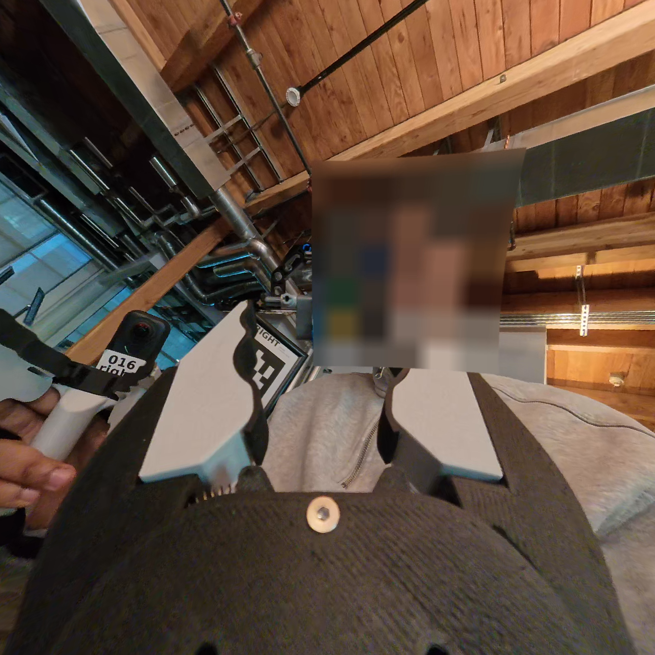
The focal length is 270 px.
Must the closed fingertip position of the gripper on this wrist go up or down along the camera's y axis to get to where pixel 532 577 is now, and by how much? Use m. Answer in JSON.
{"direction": "down", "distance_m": 0.054}

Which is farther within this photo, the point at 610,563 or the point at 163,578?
the point at 610,563

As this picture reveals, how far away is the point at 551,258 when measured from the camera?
7.808 feet

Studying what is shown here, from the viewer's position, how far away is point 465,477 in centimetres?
6.1

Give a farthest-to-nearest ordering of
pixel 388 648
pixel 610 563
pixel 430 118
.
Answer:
pixel 430 118 → pixel 610 563 → pixel 388 648

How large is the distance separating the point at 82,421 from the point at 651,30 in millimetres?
2482

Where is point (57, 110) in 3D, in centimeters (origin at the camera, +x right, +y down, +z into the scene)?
(-332.3, -266.4, 337.7)

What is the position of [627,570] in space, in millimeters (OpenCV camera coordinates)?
(186, 151, 170)

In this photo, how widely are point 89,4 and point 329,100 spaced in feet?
5.601

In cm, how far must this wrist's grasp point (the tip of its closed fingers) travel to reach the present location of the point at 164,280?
311.8

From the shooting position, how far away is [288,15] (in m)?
2.034

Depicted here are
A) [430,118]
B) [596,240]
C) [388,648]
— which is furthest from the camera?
[596,240]

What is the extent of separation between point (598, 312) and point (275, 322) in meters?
3.030

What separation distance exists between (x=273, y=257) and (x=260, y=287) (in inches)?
39.97

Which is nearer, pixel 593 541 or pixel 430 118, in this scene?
pixel 593 541

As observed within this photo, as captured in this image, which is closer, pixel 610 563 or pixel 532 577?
pixel 532 577

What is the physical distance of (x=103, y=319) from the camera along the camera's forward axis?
97.17 inches

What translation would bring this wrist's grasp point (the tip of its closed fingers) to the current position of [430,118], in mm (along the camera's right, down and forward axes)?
(730, -1461, 1791)

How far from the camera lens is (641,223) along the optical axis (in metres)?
1.999

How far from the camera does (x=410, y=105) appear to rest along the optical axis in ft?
7.093

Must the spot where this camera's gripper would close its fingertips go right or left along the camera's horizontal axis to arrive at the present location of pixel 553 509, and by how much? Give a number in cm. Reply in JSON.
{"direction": "right", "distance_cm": 4.5}

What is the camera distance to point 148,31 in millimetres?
2561

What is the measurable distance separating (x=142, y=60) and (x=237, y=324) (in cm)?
316.5

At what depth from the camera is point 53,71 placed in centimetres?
298.2

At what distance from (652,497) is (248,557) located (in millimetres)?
280

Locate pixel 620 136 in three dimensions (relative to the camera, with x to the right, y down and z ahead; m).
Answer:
(1.446, -0.943, 1.358)

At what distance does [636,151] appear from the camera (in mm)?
1375
